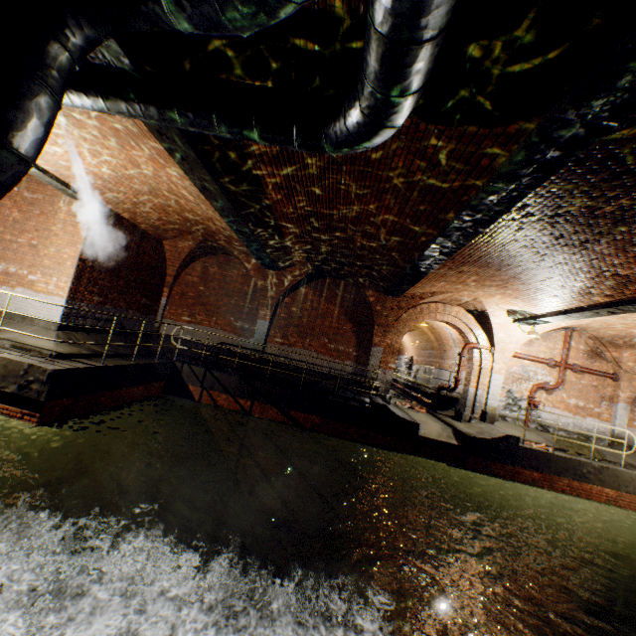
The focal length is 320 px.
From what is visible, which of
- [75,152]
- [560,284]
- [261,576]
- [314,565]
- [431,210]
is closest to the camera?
[431,210]

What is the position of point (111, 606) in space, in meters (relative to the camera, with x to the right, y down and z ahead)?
(-4.66, 6.52, 7.18)

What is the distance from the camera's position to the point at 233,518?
1066cm

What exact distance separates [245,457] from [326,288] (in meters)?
7.38

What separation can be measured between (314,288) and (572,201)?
396 inches

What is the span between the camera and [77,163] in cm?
764

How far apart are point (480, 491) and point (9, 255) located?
16565mm

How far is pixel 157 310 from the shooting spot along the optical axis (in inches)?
547

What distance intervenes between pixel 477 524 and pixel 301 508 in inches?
233

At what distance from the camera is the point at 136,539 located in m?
9.20

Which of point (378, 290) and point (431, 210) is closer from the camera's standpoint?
point (431, 210)

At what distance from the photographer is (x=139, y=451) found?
10.7 m

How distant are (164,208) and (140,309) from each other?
482 centimetres

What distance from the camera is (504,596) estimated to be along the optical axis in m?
9.96

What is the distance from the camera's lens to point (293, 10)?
2.08 metres

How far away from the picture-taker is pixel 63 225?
942cm

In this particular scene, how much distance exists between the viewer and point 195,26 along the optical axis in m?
2.26

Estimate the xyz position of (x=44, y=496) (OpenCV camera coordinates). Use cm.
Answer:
(-614, 400, 713)

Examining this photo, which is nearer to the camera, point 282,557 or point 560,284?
point 560,284

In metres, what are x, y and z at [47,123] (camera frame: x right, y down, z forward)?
(-1.92, -1.38, 2.25)

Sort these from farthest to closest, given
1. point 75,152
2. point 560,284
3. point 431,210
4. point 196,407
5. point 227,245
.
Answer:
point 227,245 → point 196,407 → point 560,284 → point 75,152 → point 431,210

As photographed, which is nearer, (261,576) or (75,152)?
(75,152)

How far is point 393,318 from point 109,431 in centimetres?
1043
